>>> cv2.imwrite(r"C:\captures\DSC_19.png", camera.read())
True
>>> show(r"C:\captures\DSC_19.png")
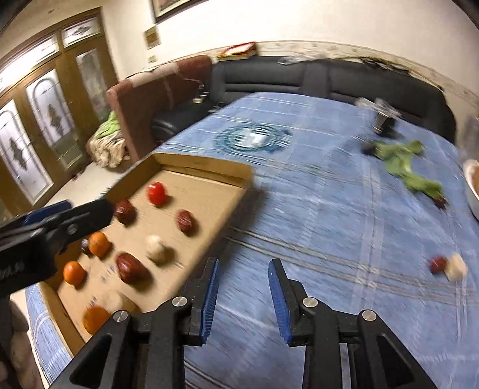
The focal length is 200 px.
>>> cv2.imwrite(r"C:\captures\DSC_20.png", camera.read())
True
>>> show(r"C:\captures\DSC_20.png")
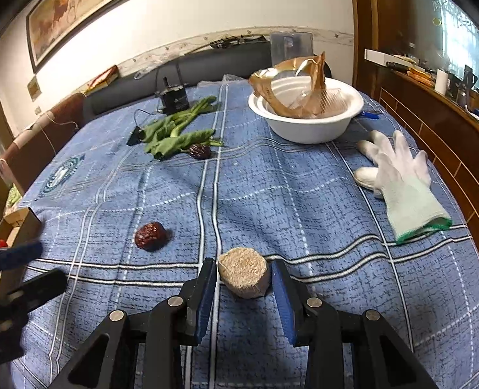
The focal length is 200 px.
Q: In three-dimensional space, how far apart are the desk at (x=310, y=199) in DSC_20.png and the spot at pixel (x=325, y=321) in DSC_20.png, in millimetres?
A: 124
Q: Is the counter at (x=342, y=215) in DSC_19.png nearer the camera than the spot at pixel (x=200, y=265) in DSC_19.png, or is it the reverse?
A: spot at pixel (x=200, y=265) in DSC_19.png
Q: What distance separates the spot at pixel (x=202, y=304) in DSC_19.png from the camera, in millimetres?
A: 72
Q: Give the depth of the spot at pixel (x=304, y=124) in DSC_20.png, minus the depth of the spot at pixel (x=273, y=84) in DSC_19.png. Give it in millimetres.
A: -1032
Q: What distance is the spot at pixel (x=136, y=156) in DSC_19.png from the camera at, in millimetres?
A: 1429
